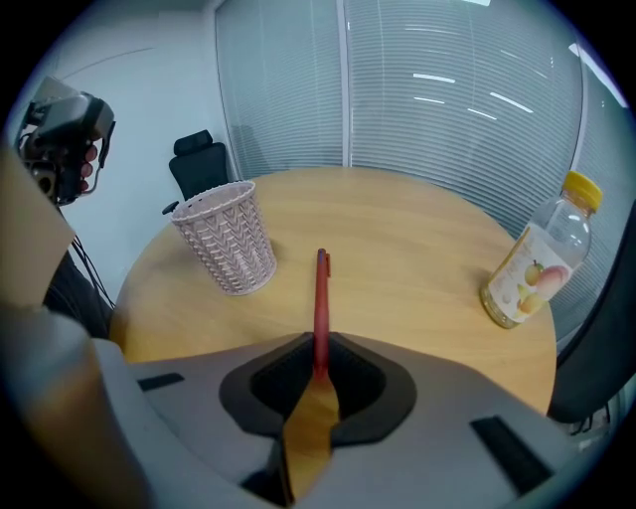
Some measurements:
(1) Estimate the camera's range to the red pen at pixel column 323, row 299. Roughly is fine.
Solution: Roughly 137mm.
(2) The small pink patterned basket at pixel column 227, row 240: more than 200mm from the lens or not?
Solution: no
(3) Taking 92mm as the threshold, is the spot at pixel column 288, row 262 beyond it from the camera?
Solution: yes
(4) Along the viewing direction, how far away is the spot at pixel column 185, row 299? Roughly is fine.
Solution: 151mm, roughly.
